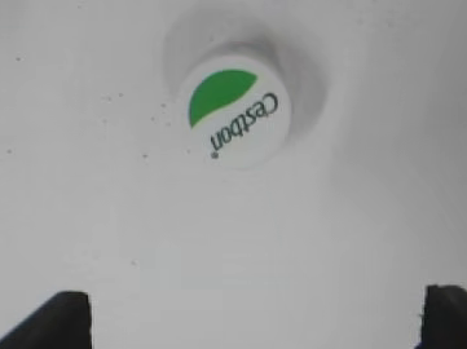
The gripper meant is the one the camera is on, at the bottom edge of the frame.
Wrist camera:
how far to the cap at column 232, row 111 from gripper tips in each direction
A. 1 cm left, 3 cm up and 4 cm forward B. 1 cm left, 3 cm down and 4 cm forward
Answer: A
